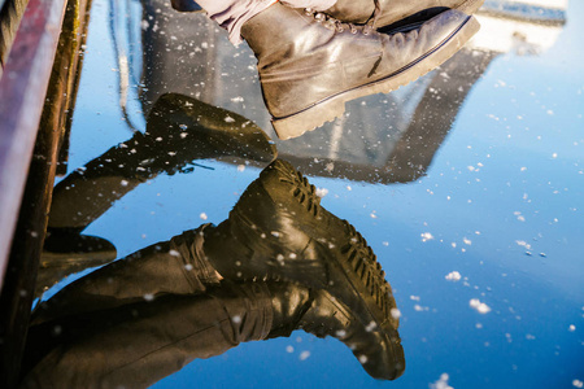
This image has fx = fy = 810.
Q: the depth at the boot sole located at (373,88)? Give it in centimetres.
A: 104.0 centimetres
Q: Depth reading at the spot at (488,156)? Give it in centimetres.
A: 108.8 centimetres
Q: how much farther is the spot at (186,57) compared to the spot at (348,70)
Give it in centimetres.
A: 23.1 centimetres
